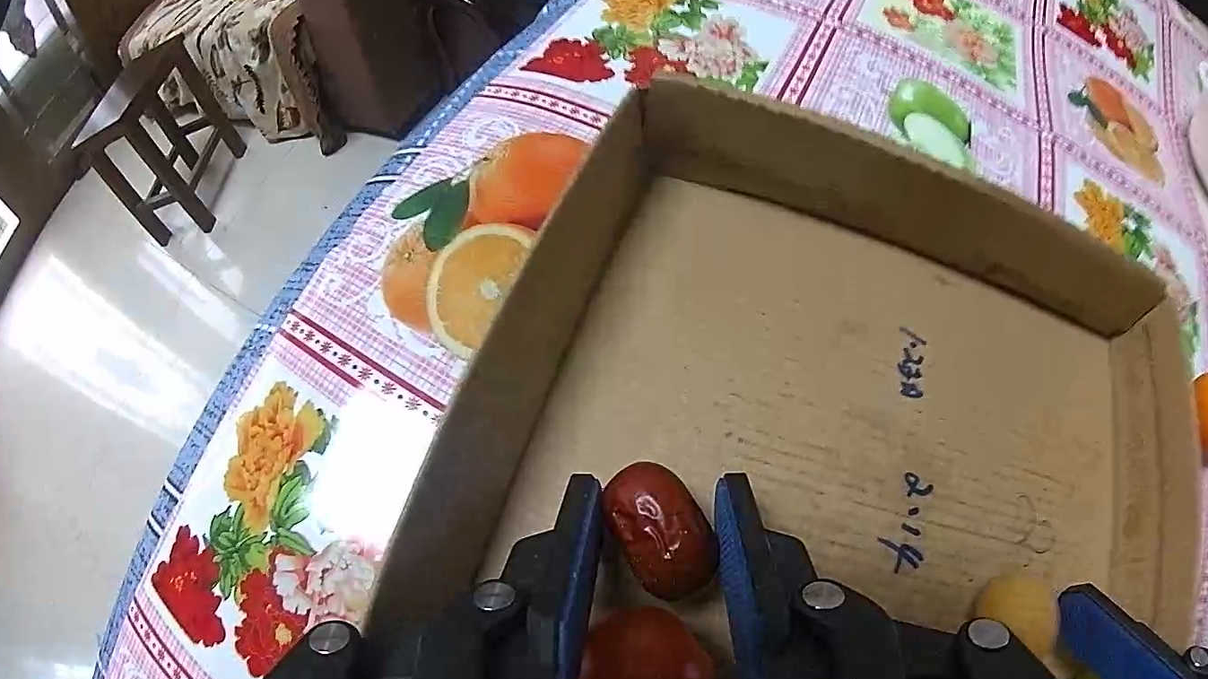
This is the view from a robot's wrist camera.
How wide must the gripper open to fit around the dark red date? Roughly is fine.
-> 2 centimetres
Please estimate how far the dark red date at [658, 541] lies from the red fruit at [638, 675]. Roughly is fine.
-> 3 centimetres
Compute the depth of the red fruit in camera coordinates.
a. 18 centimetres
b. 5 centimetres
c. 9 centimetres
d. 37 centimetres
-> c
